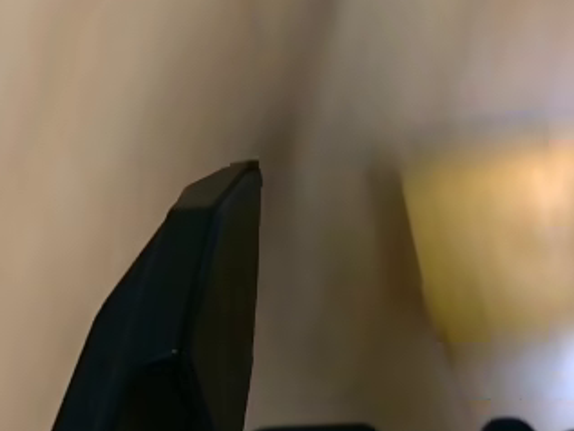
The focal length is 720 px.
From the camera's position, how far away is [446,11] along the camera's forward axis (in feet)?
0.602

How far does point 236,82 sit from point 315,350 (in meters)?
0.073

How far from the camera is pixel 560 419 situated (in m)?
0.175

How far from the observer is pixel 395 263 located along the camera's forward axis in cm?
18.4

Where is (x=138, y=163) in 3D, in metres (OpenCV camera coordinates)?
(-0.039, -0.014, 0.197)

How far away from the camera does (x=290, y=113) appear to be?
190 millimetres

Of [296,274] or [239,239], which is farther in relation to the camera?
[296,274]

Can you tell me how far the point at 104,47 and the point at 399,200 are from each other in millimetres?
91

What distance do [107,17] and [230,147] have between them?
0.051m

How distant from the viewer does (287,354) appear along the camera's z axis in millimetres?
188

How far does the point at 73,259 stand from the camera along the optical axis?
0.199 m

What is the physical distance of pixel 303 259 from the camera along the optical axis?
0.188m

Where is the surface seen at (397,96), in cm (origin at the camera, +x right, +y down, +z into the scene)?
(2.9, -3.1, 18.5)

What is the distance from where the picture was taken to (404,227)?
18.4cm

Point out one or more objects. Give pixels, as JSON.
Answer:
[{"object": "yellow block", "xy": [515, 236]}]

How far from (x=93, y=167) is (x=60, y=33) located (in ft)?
0.128

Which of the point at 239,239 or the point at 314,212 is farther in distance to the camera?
the point at 314,212
